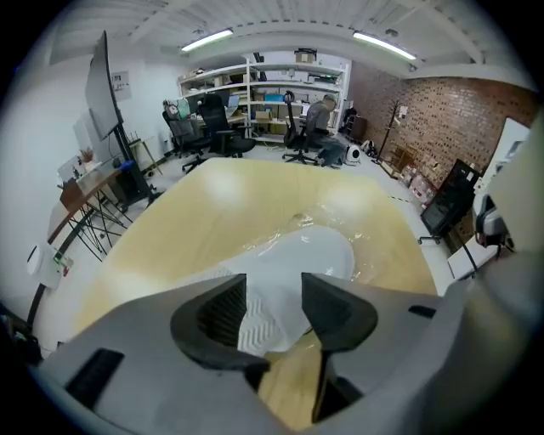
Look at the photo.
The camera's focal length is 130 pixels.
Does the point at (x=362, y=111) appear deeper in the image than the point at (x=244, y=225)? Answer yes or no. Answer: yes
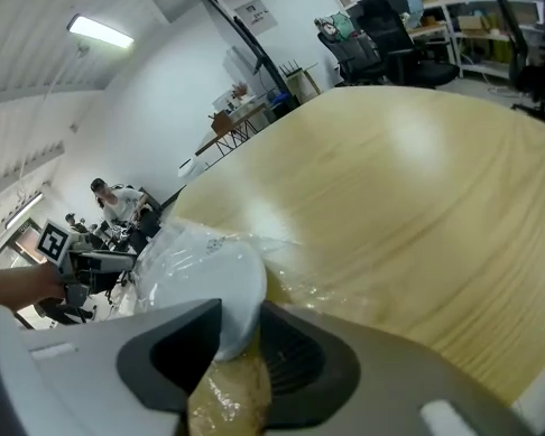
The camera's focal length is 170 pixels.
Does the point at (x=174, y=83) appear deeper in the image than the point at (x=280, y=251)? Answer yes or no. Answer: yes
